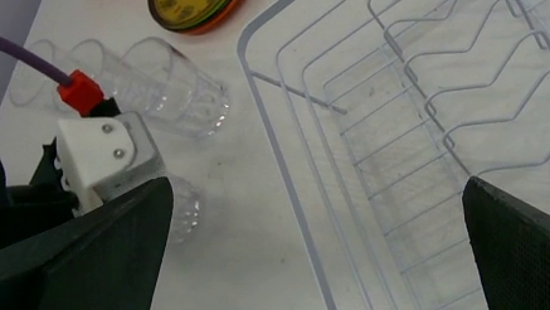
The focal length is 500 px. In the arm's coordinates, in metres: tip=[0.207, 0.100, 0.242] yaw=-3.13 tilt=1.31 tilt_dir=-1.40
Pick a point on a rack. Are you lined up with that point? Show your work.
Rack: at (541, 66)
Going straight down, the gripper lands at: (494, 246)
Gap right in the image ≈ 0.049 m
Gap up in the image ≈ 0.124 m
Image right, in the arm's axes = (cos(yaw), sin(yaw)) = (cos(-3.13), sin(-3.13)) = (-1.000, -0.012)
Image up, in the arm's axes = (-sin(yaw), cos(yaw)) = (0.012, -1.000)
Move = gap right * image right + gap up * image up = 0.049 * (-1.000, -0.012) + 0.124 * (0.012, -1.000) = (-0.048, -0.125) m
Target = tip + move = (0.207, 0.100) + (-0.048, -0.125) = (0.159, -0.025) m
Length of the move = sqrt((-0.048)^2 + (-0.125)^2) = 0.134 m
Lined up (within 0.02 m)? 0.134 >= 0.02, so no
